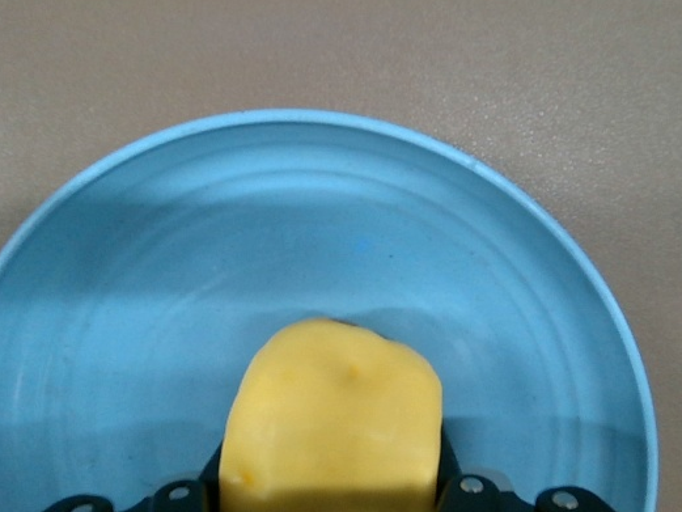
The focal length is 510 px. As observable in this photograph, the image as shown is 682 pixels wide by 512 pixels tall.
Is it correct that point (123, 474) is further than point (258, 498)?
Yes

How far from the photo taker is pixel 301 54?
0.150 m

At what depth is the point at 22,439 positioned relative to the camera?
157mm

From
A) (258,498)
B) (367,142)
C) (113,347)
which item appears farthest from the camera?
(113,347)

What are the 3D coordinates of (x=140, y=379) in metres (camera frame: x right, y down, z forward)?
(-0.062, 0.038, 0.159)

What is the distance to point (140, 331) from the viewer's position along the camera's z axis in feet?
0.516

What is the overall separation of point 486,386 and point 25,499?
0.473 feet

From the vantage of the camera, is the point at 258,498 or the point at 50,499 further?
the point at 50,499

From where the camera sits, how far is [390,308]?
0.151 meters

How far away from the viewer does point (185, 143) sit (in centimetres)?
13.6

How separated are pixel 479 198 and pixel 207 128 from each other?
0.240 ft

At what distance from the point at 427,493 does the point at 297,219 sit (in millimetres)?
80

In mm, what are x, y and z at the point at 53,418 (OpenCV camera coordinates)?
(-88, 50, 159)

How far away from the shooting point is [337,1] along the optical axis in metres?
0.148

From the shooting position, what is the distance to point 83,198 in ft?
0.458

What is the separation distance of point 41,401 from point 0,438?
0.048 feet

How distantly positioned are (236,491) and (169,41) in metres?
0.126

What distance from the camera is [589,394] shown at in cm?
14.0

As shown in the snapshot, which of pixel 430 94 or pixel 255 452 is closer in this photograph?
pixel 255 452

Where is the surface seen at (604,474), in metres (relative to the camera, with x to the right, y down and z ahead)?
(0.076, 0.063, 0.140)

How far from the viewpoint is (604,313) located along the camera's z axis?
5.17 inches

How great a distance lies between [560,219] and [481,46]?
5.6cm

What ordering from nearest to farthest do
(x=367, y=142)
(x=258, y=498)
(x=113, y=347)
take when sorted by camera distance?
(x=258, y=498) → (x=367, y=142) → (x=113, y=347)
